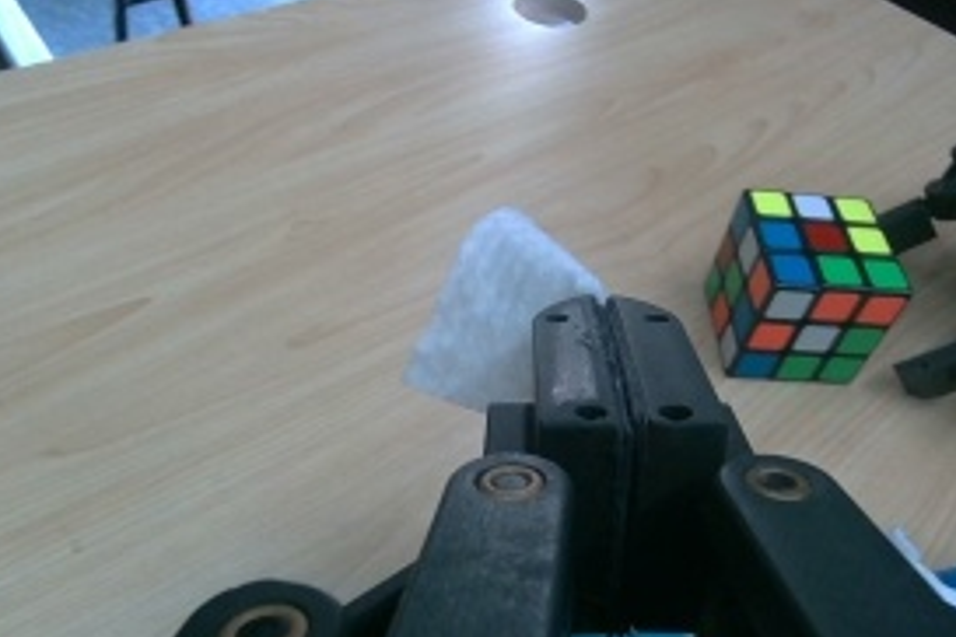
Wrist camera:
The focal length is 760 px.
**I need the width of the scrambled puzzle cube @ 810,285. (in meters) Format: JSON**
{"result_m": 0.080}

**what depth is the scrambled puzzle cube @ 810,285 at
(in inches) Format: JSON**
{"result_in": 10.9}

